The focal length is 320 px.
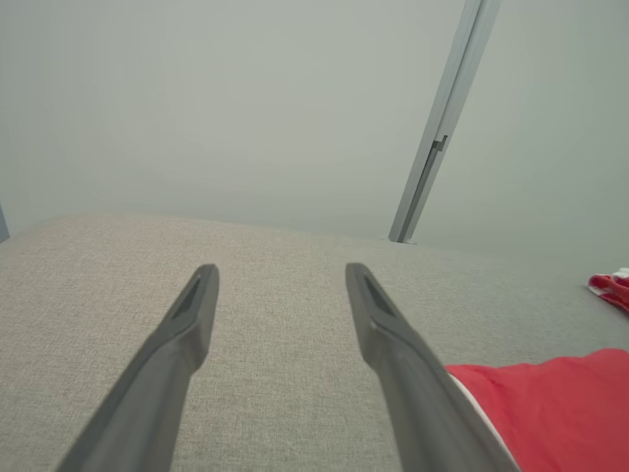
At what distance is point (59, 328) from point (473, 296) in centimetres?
42.1

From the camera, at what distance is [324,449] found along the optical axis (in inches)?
8.11

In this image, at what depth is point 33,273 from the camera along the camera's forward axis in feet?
0.997

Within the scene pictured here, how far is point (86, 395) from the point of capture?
204 millimetres

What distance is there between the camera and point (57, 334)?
0.241m

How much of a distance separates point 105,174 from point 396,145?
0.662 m

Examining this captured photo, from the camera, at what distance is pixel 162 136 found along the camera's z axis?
2.197ft

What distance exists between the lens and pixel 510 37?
63.4cm

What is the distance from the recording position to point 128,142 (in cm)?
66.8

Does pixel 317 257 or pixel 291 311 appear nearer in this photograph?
pixel 291 311

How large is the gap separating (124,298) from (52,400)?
10.4 centimetres

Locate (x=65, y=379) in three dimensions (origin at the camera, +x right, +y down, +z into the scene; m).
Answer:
(-0.173, 0.100, 0.211)

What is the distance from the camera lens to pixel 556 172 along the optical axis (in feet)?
2.607

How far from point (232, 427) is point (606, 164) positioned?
39.06 inches

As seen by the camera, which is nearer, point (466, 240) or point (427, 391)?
point (427, 391)

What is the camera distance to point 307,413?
0.734ft

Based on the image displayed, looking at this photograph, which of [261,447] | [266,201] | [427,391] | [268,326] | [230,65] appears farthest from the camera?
[266,201]

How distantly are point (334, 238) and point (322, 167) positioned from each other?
1.012ft

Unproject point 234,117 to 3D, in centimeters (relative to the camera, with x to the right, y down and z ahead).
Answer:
(-16.8, -24.9, 66.5)

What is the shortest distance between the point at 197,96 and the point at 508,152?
698 millimetres

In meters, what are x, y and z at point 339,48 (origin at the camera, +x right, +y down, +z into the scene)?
(0.049, -0.359, 0.616)

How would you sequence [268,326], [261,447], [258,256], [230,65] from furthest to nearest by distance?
[230,65]
[258,256]
[268,326]
[261,447]

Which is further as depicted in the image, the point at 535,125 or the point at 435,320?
the point at 535,125
